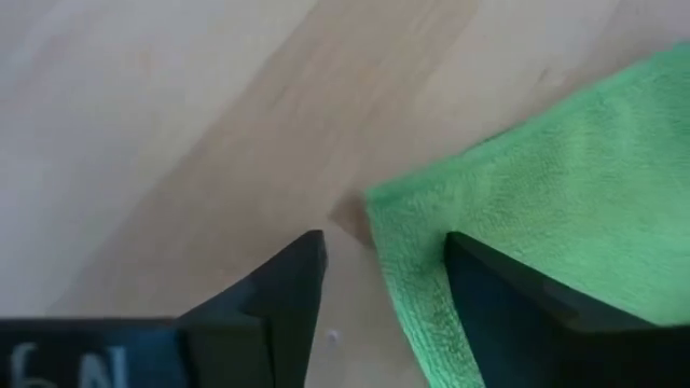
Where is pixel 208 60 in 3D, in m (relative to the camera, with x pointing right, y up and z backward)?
(-0.042, 0.041, -0.109)

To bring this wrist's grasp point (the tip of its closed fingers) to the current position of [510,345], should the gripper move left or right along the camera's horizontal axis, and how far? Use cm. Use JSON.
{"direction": "right", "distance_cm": 2.3}

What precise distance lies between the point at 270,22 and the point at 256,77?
20 mm

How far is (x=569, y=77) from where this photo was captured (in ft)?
0.459

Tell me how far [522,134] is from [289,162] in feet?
0.278

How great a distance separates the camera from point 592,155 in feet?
0.428

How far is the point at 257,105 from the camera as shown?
0.110 metres

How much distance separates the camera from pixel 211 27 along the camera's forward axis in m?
0.110

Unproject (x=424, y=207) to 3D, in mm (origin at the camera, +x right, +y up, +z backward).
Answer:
(27, -5, -114)

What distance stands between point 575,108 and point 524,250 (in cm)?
6.0

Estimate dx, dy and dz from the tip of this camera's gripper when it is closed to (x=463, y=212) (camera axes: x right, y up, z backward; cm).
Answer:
(3.0, 1.2, -0.9)

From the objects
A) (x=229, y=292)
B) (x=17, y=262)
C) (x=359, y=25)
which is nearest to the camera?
(x=229, y=292)

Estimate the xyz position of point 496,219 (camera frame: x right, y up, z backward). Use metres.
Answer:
(0.053, -0.009, -0.120)

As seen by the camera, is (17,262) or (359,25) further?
(359,25)

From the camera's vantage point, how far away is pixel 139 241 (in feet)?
0.318

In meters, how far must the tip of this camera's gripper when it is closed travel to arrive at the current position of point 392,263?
0.007

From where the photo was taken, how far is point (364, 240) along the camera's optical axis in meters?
0.111

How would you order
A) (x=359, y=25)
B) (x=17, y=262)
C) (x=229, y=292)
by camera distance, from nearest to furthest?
(x=229, y=292) → (x=17, y=262) → (x=359, y=25)

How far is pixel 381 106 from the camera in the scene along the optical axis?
12.0cm

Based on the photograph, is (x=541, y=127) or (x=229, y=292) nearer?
(x=229, y=292)

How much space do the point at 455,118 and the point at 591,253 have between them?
0.070m

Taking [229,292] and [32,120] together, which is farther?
[32,120]

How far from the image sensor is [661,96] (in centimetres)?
13.8

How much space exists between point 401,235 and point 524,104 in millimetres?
73

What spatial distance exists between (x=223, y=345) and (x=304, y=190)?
66mm

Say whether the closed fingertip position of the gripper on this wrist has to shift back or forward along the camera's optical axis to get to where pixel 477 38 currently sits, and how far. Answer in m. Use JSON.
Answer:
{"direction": "forward", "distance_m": 0.023}

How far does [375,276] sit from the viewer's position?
110mm
